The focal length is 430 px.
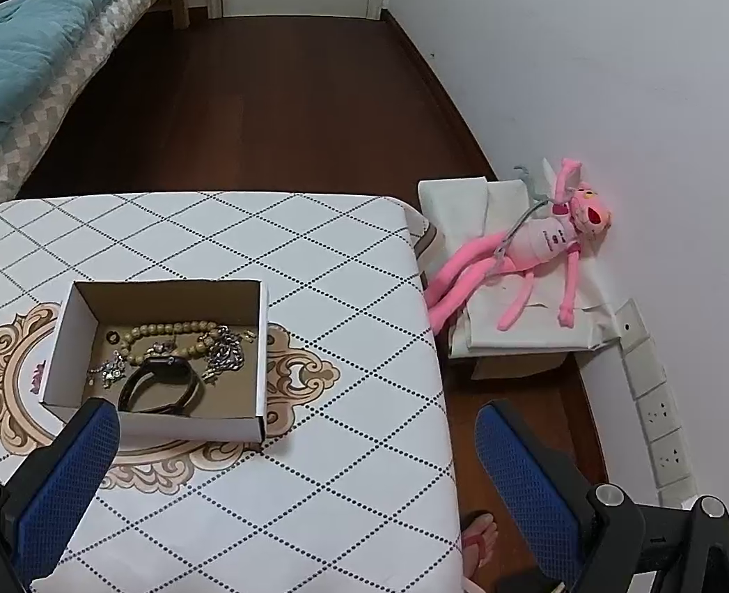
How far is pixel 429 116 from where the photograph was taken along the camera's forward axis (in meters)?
1.463

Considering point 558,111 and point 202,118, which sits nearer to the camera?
point 558,111

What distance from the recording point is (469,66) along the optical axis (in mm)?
1211

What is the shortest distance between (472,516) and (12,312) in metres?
0.789

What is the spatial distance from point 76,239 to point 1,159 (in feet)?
0.893

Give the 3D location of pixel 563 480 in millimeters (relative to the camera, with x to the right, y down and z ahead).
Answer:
(43, 38, 78)

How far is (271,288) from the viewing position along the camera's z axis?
16.51 inches

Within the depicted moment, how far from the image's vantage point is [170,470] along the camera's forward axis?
30.4 centimetres

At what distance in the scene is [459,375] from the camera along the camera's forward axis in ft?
2.894

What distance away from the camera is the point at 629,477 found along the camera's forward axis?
65.5 centimetres

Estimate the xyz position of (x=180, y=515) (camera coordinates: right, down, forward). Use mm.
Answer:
(-138, 176, 286)

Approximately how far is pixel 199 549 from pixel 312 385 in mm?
172

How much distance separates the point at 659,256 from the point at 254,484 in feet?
2.273

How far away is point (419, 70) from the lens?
5.365ft

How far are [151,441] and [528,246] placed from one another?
0.723 metres

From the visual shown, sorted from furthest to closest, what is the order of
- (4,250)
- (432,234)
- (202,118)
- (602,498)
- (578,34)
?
(202,118), (578,34), (432,234), (4,250), (602,498)

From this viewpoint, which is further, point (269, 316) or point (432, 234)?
point (432, 234)

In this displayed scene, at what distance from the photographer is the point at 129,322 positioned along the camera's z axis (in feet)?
1.193

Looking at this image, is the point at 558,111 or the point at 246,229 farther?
the point at 558,111

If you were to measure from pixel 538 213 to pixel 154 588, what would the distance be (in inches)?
33.72

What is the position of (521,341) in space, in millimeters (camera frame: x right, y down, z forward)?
(279, 80, 721)

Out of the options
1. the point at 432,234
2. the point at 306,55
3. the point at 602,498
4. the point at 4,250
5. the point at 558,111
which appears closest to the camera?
the point at 602,498

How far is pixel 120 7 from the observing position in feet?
2.783
